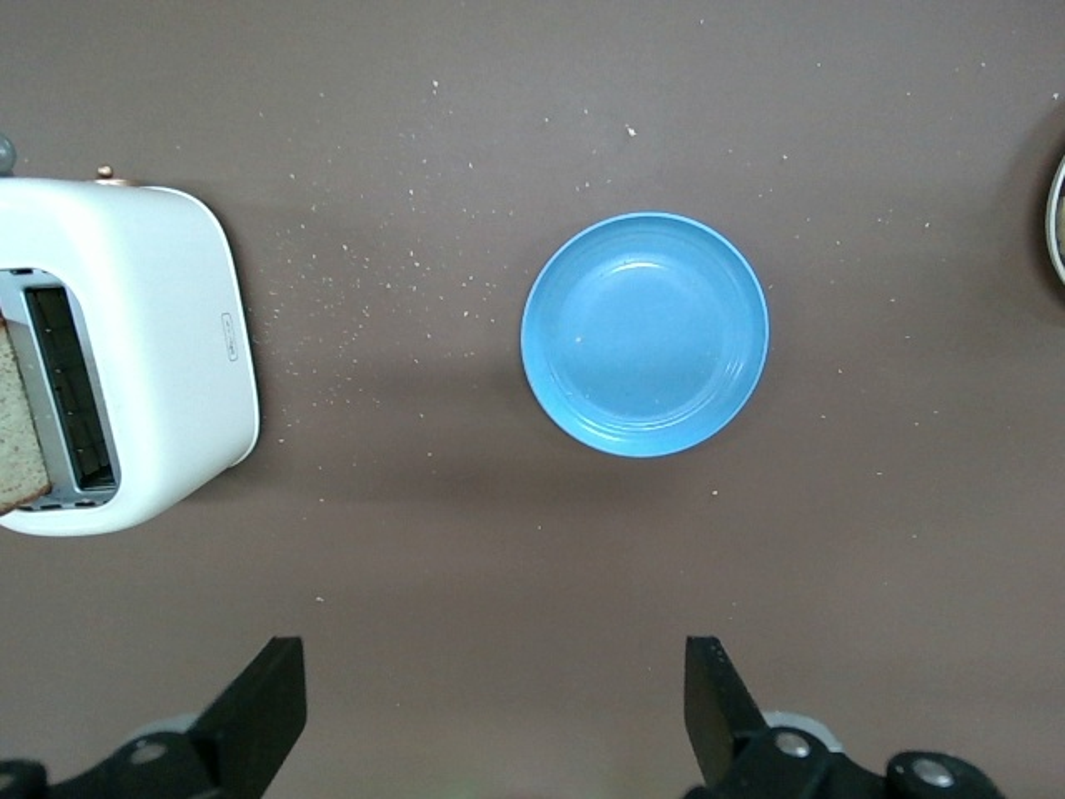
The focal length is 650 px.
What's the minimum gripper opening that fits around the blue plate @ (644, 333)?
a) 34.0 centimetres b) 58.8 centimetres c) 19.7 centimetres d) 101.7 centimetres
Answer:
c) 19.7 centimetres
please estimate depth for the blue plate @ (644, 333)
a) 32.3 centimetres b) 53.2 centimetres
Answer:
b) 53.2 centimetres
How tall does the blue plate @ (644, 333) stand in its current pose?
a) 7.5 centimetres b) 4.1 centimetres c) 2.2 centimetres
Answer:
c) 2.2 centimetres
